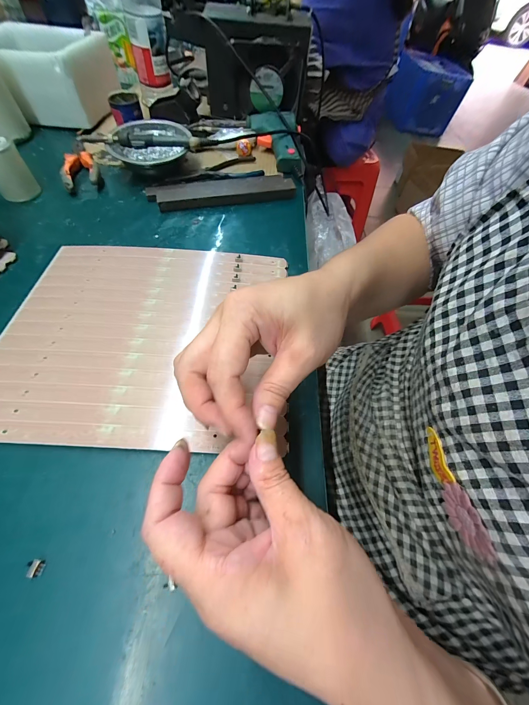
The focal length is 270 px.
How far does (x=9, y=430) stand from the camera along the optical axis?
21.7cm

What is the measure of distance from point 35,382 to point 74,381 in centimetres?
3.4

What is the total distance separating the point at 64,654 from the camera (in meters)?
0.156

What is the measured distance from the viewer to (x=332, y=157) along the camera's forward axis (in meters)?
1.088

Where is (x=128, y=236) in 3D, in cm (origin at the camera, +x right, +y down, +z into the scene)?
(-18.1, -15.4, 35.6)

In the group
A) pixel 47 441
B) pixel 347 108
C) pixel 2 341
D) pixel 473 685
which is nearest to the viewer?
pixel 473 685

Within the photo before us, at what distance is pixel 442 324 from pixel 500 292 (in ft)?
0.127

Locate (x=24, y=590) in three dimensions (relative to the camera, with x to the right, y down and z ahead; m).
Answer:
(-0.152, 0.150, 0.170)

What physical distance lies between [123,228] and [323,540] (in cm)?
41.2

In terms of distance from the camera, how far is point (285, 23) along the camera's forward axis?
0.458 metres

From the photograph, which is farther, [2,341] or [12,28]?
[12,28]

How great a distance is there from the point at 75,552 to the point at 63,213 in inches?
16.22

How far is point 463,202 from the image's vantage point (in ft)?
0.747

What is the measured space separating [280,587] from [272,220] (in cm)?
41.3

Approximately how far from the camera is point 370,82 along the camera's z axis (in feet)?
3.015

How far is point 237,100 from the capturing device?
511 millimetres

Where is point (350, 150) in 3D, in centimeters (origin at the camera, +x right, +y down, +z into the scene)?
(35.0, -82.4, 109.3)

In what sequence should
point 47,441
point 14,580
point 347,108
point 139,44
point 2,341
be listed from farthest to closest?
point 347,108 > point 139,44 > point 2,341 > point 47,441 > point 14,580

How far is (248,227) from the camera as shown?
381mm

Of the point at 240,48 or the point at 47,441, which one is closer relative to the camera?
the point at 47,441

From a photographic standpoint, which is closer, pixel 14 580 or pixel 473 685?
pixel 473 685

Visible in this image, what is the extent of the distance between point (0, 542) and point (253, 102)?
27.52 inches

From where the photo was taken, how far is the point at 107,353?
255 millimetres
